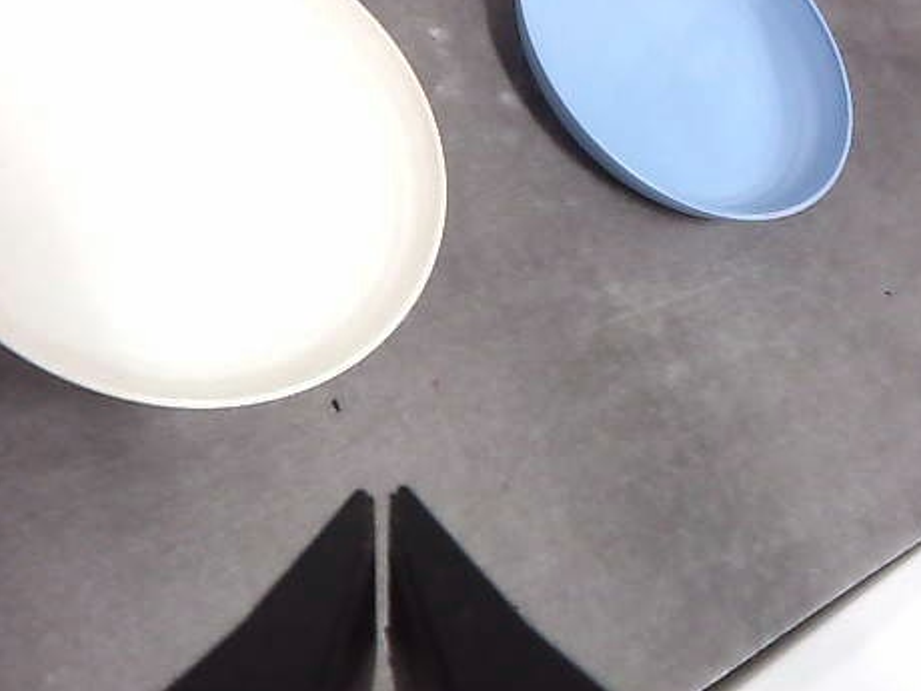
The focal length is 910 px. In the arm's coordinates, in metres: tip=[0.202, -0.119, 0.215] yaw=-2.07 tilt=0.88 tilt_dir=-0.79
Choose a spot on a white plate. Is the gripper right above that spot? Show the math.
White plate: at (159, 153)
Spot straight below the gripper: (181, 661)
Offset right in the picture ≈ -0.028 m
Offset up in the picture ≈ 0.179 m
Picture right, in the arm's axes = (cos(yaw), sin(yaw)) = (cos(-2.07), sin(-2.07)) = (-0.479, -0.878)
Picture up, in the arm's axes = (-sin(yaw), cos(yaw)) = (0.878, -0.479)
Move = offset right × picture right + offset up × picture up = -0.028 × (-0.479, -0.878) + 0.179 × (0.878, -0.479) = (0.171, -0.061) m
Target = tip + move = (0.202, -0.119) + (0.171, -0.061) = (0.373, -0.180) m
Length of the move = √(0.171² + (-0.061)²) = 0.182 m
Lined up (within 0.02 m)? 0.182 ≥ 0.02, so no
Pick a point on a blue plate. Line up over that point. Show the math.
Blue plate: at (685, 41)
Spot straight below the gripper: (181, 661)
Offset right in the picture ≈ 0.231 m
Offset up in the picture ≈ 0.313 m
Picture right, in the arm's axes = (cos(yaw), sin(yaw)) = (cos(-2.07), sin(-2.07)) = (-0.479, -0.878)
Picture up, in the arm's axes = (-sin(yaw), cos(yaw)) = (0.878, -0.479)
Move = offset right × picture right + offset up × picture up = 0.231 × (-0.479, -0.878) + 0.313 × (0.878, -0.479) = (0.164, -0.353) m
Target = tip + move = (0.202, -0.119) + (0.164, -0.353) = (0.366, -0.472) m
Length of the move = √(0.164² + (-0.353)²) = 0.389 m
Lined up before the move (within 0.02 m)? 0.389 ≥ 0.02, so no
